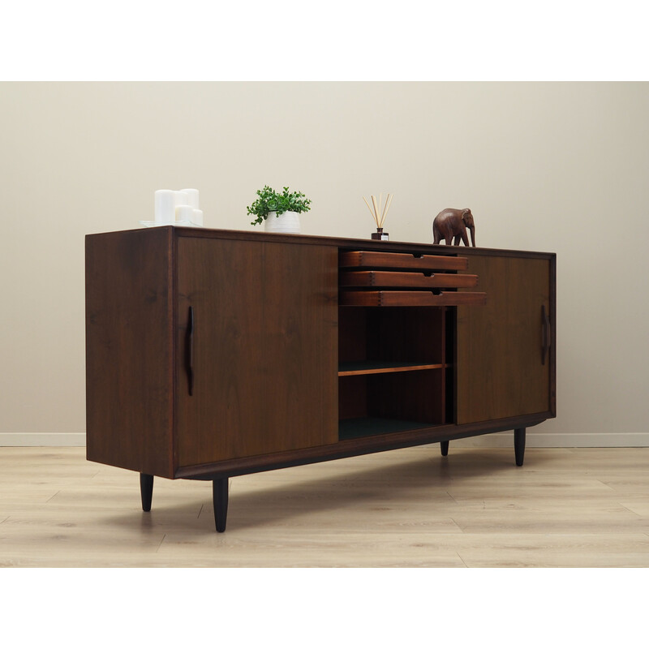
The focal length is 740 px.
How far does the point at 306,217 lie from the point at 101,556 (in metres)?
1.97

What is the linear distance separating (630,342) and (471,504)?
153 centimetres

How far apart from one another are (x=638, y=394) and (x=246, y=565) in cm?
241

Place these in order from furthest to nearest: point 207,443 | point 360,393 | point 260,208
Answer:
point 360,393 > point 260,208 > point 207,443

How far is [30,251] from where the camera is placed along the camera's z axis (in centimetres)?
349

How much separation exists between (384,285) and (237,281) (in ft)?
1.76

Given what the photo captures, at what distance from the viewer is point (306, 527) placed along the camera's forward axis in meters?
2.20

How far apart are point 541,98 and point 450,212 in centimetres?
99

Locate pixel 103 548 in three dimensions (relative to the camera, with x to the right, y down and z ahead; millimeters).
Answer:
(-596, 605, 1995)

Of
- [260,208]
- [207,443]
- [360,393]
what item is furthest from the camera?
[360,393]

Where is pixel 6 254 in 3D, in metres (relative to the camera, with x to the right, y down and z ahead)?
(-1.50, -0.33, 3.48)

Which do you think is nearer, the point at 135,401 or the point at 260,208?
the point at 135,401

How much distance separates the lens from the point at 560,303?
353cm

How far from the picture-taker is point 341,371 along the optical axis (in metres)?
2.42

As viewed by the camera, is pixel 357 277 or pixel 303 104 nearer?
pixel 357 277

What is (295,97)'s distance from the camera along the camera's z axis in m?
3.49

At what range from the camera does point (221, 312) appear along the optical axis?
2027 millimetres

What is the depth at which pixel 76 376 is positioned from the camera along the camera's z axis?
3.49m

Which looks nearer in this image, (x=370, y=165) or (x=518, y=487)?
(x=518, y=487)

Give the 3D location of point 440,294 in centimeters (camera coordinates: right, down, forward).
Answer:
(40, -11, 256)

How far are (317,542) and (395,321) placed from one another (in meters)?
1.11

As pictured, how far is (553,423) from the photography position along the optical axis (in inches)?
140

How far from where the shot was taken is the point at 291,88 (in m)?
3.48
